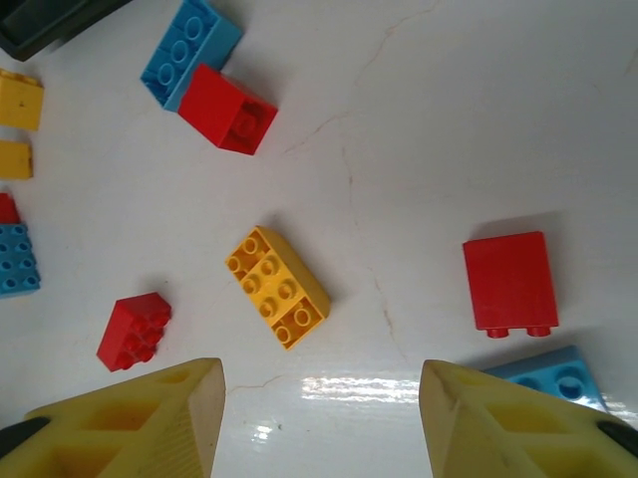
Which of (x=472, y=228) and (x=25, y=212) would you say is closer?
(x=472, y=228)

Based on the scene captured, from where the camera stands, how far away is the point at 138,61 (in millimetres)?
280

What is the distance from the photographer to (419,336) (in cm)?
19.4

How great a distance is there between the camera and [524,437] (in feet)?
0.198

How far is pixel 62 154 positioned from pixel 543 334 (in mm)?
369

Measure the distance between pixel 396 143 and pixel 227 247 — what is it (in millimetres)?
122

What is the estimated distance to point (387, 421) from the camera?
0.204m

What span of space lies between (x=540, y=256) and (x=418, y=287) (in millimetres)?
58

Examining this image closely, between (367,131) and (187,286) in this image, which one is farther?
(187,286)

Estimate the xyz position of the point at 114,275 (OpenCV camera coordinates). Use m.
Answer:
(-0.158, 0.028, 0.303)

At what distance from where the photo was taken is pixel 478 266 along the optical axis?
0.166m

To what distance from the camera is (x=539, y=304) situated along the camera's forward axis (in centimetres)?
15.5

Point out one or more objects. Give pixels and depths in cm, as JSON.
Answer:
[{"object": "loose yellow brick", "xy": [277, 286], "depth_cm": 20.9}]

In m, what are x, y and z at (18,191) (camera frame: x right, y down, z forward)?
(-0.280, -0.044, 0.364)

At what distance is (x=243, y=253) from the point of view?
8.78 inches

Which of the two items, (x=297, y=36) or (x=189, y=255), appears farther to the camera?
(x=189, y=255)

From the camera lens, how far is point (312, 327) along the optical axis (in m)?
0.201

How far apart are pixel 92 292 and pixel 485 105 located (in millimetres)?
313
